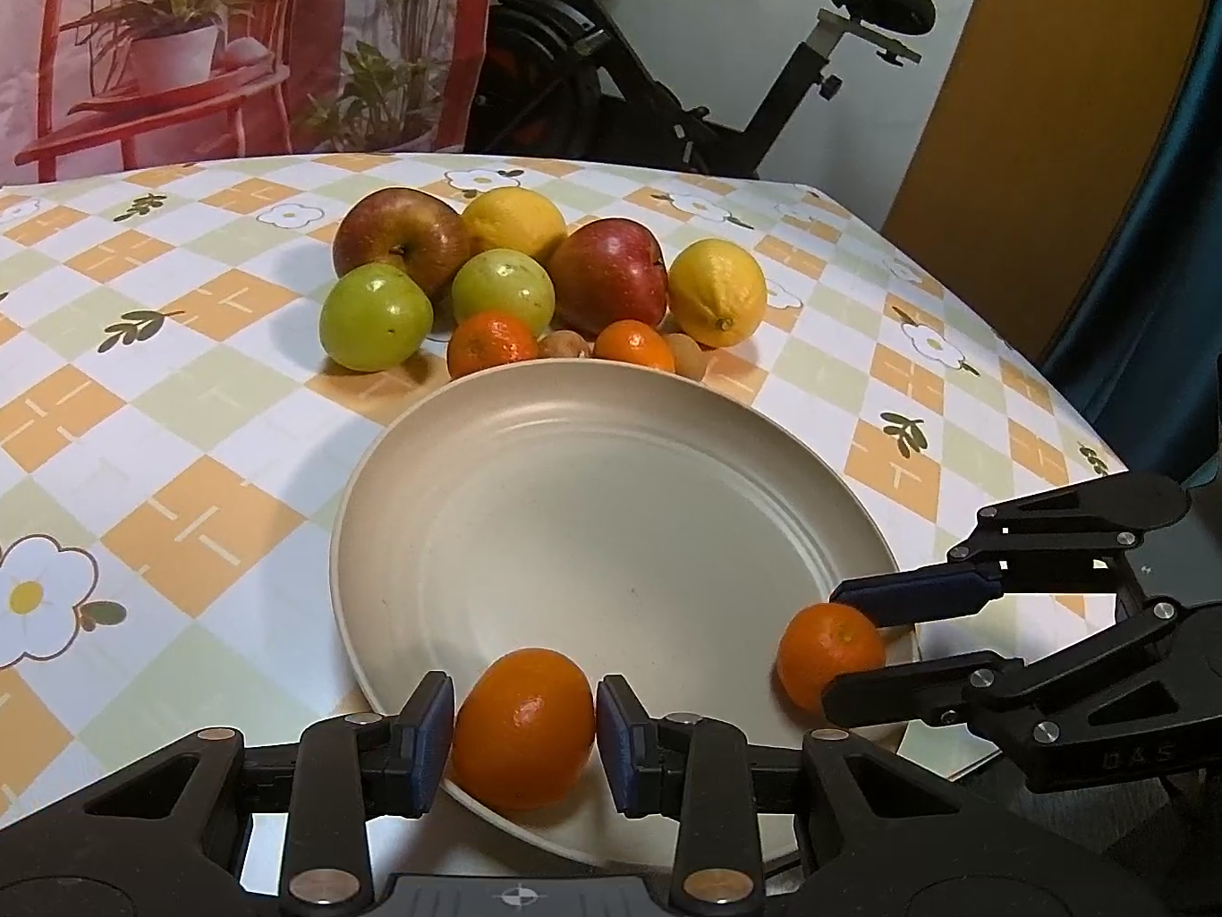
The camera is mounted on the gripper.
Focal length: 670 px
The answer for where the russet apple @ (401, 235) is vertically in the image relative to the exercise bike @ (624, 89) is down.
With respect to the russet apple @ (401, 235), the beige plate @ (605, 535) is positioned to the right in the frame.
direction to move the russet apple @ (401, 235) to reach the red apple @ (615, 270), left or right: right
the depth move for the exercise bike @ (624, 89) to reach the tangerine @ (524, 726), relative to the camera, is closer
